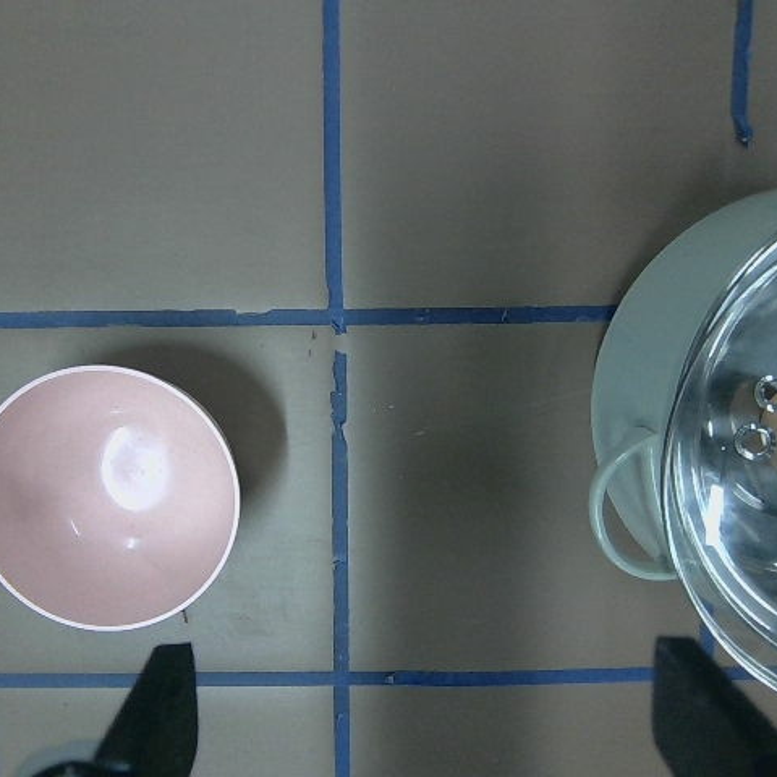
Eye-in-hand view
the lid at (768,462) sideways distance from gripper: Right: 8.7 inches.
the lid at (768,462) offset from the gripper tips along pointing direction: 10.8 inches.
